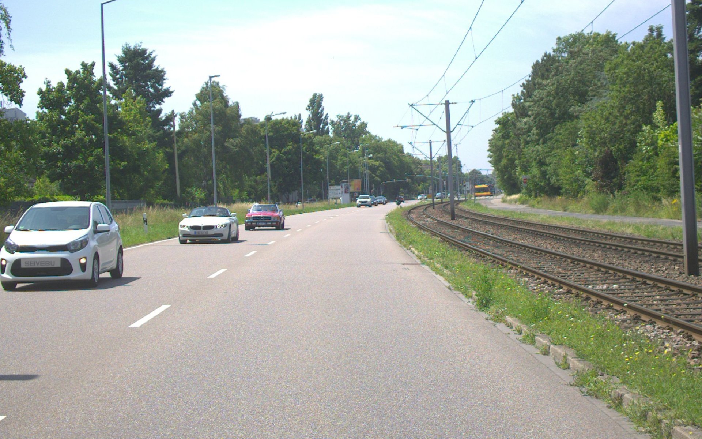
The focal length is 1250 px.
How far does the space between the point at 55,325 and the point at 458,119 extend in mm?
64648

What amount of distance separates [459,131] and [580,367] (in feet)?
222

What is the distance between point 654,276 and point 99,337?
10.8m

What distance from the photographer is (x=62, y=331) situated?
45.5 feet

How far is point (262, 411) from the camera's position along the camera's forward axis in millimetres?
8761

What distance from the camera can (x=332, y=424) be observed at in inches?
321

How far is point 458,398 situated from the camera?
927 cm

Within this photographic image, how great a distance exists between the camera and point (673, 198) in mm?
68054

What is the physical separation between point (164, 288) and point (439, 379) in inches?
405

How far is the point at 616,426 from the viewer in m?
8.16

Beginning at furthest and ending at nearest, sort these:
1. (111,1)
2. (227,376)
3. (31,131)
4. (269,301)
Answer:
(31,131) > (111,1) > (269,301) > (227,376)

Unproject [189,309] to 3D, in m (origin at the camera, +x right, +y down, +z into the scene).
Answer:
(-2.07, 1.23, 16.38)

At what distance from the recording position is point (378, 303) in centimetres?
1713

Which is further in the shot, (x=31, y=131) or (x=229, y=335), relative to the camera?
(x=31, y=131)

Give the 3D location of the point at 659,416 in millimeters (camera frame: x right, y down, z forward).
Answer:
(1989, 1277, 8022)

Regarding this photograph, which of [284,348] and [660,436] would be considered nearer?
[660,436]

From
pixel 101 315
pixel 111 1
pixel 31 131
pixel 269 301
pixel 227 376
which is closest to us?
pixel 227 376

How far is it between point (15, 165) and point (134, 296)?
4000 cm

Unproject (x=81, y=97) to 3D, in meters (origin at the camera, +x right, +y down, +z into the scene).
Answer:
(-16.44, -7.16, 77.06)

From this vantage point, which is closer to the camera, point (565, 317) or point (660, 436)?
point (660, 436)

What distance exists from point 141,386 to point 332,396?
5.18 ft

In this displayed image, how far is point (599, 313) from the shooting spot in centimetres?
1470

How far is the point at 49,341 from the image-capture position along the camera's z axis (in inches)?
511
